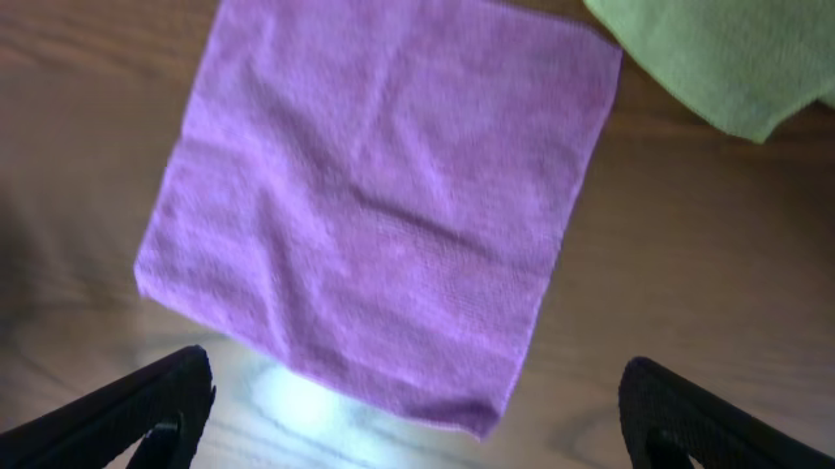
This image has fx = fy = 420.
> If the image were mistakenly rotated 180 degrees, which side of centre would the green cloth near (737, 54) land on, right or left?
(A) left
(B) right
(A) left
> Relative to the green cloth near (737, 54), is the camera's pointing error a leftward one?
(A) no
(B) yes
(B) yes
